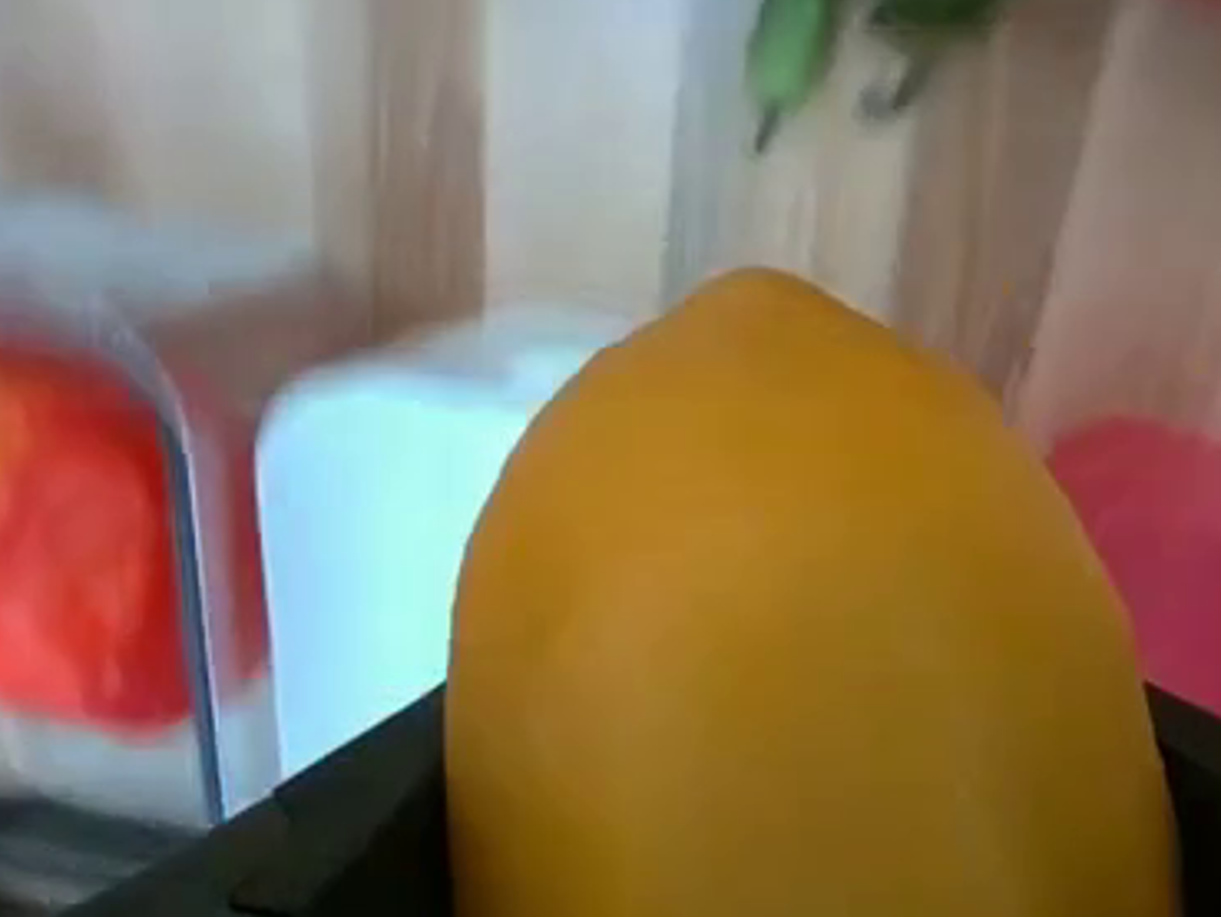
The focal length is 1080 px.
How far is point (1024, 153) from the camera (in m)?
0.228
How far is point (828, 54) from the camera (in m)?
0.222
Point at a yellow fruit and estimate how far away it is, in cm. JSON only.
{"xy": [812, 806], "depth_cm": 7.2}
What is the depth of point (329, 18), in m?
0.238
